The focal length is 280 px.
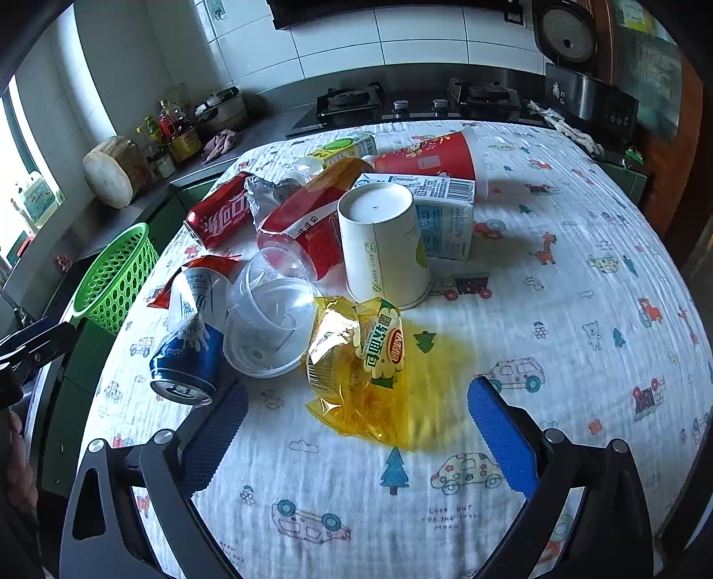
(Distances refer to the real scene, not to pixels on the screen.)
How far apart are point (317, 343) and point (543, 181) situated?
0.372 metres

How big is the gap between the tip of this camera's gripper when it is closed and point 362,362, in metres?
0.022

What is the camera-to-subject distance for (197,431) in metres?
0.070

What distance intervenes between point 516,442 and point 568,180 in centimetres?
41.8

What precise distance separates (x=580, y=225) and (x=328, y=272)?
0.300 meters

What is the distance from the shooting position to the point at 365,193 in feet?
0.625

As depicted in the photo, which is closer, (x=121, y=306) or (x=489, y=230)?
(x=489, y=230)

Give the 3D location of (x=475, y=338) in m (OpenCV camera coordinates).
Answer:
(0.090, 0.027, 0.191)

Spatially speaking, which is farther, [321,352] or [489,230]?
[489,230]

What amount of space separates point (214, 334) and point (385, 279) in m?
0.137

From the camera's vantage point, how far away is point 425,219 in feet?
0.696

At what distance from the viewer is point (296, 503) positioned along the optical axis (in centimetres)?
14.4

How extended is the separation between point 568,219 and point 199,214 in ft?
1.480

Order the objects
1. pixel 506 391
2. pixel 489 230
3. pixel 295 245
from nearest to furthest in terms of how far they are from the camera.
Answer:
pixel 506 391 → pixel 295 245 → pixel 489 230

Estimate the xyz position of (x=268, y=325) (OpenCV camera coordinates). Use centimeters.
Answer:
(-7.4, 1.9, 22.4)

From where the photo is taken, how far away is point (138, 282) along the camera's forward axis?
41.5cm

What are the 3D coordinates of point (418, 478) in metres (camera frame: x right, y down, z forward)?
(0.039, 0.109, 0.142)

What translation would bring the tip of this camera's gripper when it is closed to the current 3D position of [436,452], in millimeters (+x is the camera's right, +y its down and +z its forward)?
(50, 58, 21)

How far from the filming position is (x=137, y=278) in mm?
410

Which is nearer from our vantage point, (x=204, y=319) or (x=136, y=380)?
(x=204, y=319)

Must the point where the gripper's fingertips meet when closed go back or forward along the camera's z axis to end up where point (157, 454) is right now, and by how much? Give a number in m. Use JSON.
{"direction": "back", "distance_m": 0.074}

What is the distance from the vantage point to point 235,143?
2.417 feet

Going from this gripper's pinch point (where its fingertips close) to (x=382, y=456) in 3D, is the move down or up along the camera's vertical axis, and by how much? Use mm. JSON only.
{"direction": "down", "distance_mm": 62}

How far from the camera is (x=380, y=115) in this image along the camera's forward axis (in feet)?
1.989

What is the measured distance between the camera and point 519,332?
0.605ft

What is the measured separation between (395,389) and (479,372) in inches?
2.64

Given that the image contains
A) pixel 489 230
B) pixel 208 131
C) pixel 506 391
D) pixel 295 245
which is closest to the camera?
pixel 506 391
